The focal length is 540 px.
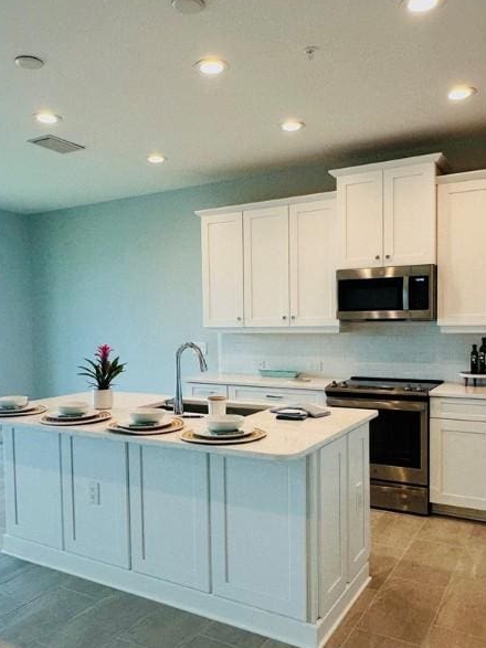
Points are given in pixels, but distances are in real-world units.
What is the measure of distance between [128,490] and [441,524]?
222cm

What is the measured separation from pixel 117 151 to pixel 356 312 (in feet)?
7.44

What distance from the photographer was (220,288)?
16.0 ft

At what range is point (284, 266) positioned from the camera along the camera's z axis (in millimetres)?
4557

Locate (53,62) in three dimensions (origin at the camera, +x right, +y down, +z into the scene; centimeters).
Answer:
(-97, -133, 280)

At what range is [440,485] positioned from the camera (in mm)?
3749

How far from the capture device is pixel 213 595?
2.48 metres

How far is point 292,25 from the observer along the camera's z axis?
8.17 ft

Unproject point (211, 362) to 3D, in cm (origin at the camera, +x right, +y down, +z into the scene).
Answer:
(-32, 39, 542)

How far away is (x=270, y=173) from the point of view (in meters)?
4.98

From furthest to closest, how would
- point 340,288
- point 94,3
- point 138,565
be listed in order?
point 340,288 > point 138,565 > point 94,3

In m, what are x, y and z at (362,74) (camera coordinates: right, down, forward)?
(0.65, -1.35, 2.98)

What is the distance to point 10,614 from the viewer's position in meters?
2.55

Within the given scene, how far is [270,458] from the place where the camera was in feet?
6.56

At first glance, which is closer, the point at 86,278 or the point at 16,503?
the point at 16,503

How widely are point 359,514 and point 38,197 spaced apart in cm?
476

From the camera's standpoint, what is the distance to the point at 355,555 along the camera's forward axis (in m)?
2.67

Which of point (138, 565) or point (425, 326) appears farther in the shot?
point (425, 326)

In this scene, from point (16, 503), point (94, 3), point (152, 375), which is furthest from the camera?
point (152, 375)

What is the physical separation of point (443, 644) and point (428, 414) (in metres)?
1.68

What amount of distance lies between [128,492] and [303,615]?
1.02m

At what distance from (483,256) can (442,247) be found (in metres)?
0.28
